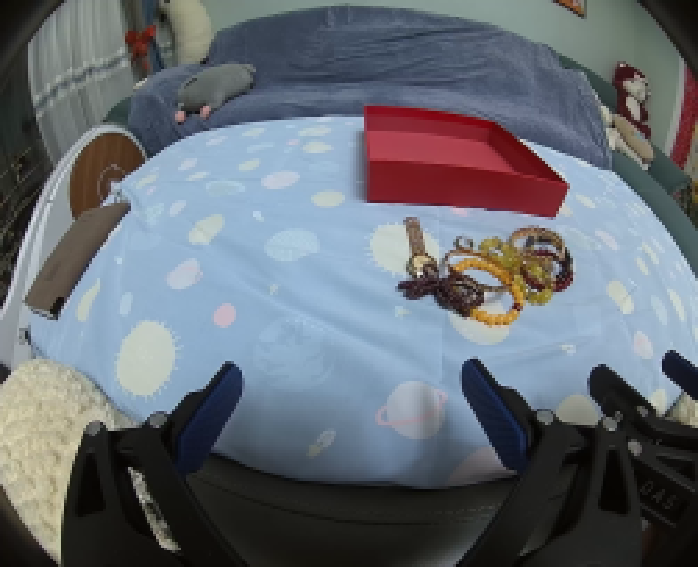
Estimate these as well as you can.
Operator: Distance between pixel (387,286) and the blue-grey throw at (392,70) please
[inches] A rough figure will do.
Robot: In the real scene, pixel (387,286) and the blue-grey throw at (392,70) are separated by 50in, point to point.
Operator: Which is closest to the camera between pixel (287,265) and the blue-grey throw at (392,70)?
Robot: Checking pixel (287,265) against the blue-grey throw at (392,70), the one with less depth is pixel (287,265).
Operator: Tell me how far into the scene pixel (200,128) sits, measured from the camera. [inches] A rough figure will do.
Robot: Pixel (200,128) sits 33in from the camera.
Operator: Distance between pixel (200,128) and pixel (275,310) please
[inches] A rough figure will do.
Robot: Straight-line distance, pixel (200,128) to pixel (275,310): 42in.
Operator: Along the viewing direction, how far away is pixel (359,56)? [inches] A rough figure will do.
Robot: The camera is separated from pixel (359,56) by 37in.
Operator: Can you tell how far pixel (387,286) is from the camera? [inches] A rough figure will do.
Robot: The z-distance from the camera to pixel (387,286) is 8in.
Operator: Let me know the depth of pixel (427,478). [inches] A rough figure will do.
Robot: The distance from the camera to pixel (427,478) comes out to 4in.
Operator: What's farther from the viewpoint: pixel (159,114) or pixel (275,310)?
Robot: Ranking pixel (159,114) and pixel (275,310) by depth, the farther comes out as pixel (159,114).
